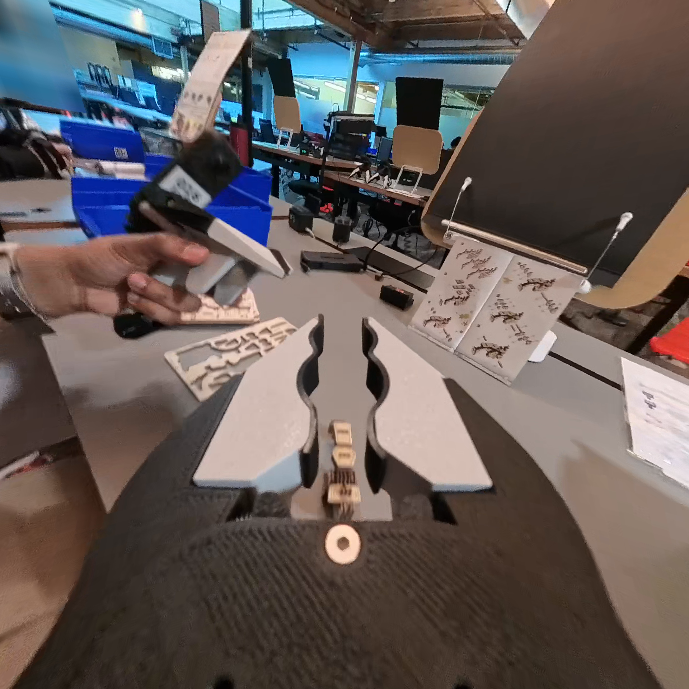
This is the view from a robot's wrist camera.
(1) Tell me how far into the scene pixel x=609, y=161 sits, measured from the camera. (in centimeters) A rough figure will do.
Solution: 37 centimeters
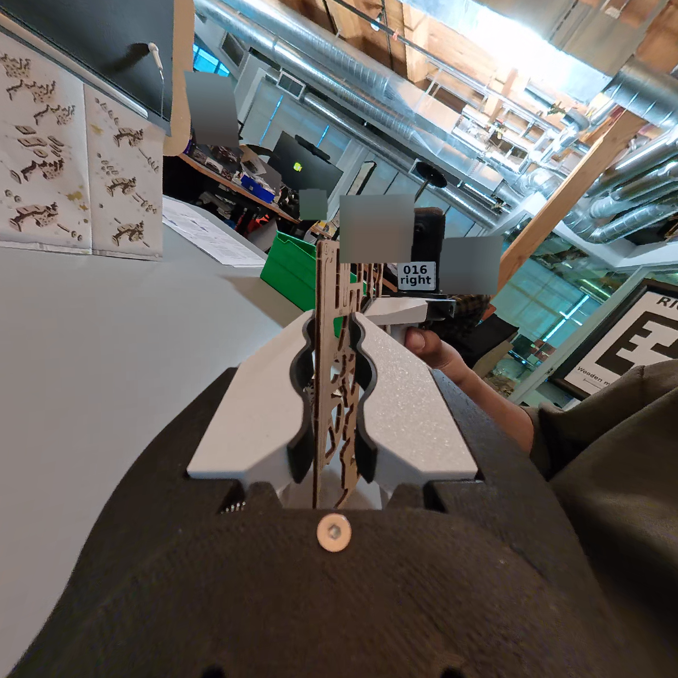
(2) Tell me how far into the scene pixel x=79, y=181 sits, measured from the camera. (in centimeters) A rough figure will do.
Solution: 29 centimeters
